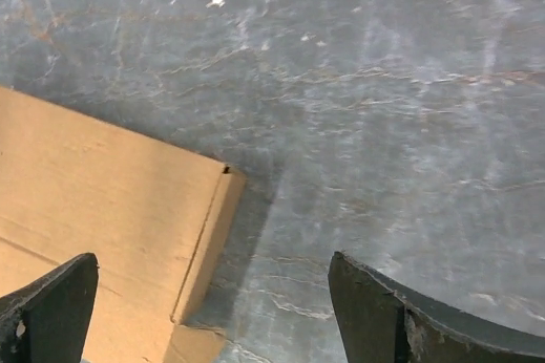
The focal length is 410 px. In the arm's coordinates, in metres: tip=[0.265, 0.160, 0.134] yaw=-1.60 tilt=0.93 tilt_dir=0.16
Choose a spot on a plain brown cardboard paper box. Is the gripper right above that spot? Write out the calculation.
Plain brown cardboard paper box: at (47, 183)
Spot straight below the gripper: (258, 246)
Gap right in the picture ≈ -0.119 m
Gap up in the picture ≈ 0.041 m
Picture right, in the arm's axes = (cos(yaw), sin(yaw)) = (cos(-1.60), sin(-1.60)) = (-0.029, -1.000)
Picture up, in the arm's axes = (-sin(yaw), cos(yaw)) = (1.000, -0.029)
Move = gap right × picture right + gap up × picture up = -0.119 × (-0.029, -1.000) + 0.041 × (1.000, -0.029) = (0.044, 0.118) m
New position = tip + move = (0.265, 0.160) + (0.044, 0.118) = (0.309, 0.278) m
Length of the move = √(0.044² + 0.118²) = 0.126 m
Lined up (within 0.02 m)? 0.126 ≥ 0.02, so no
